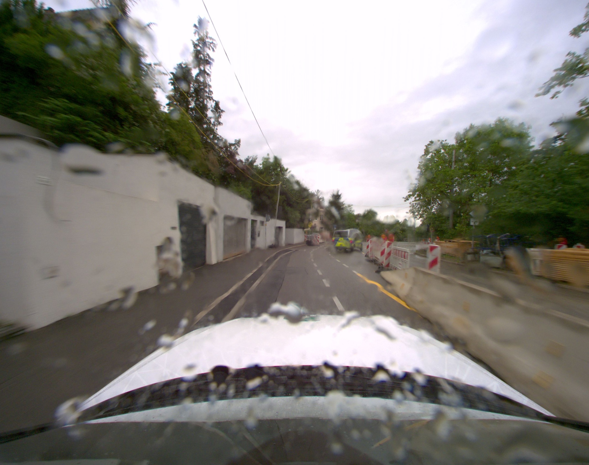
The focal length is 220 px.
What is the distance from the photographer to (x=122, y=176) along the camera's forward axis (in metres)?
5.98

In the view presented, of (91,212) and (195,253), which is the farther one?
(195,253)

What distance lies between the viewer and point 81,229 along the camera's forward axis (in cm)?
378

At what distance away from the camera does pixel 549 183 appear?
31.7ft

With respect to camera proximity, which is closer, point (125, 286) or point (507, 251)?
point (125, 286)

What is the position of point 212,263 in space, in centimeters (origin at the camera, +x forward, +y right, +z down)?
(954, -372, 137)

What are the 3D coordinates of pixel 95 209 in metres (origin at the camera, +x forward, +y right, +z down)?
(4.07, -3.75, -0.40)

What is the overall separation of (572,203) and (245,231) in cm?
1573

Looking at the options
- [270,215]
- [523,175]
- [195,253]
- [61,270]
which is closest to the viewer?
[61,270]

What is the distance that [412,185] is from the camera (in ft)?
94.3

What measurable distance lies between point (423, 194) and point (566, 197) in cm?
1893

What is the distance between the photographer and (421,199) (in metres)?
29.0

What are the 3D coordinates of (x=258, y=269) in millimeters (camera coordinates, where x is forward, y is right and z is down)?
(9044, -1665, 1545)

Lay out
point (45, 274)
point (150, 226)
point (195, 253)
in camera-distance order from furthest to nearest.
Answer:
point (195, 253)
point (150, 226)
point (45, 274)

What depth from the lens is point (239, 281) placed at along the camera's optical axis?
6.65 meters

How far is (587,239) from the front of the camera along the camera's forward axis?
28.2 ft

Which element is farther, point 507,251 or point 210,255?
point 507,251

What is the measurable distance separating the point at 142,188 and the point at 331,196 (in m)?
50.9

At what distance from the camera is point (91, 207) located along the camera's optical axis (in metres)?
3.98

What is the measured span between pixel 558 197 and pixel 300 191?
84.7 ft

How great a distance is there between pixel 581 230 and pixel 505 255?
9.92ft

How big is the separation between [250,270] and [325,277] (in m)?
2.98

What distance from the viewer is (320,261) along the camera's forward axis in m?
12.1
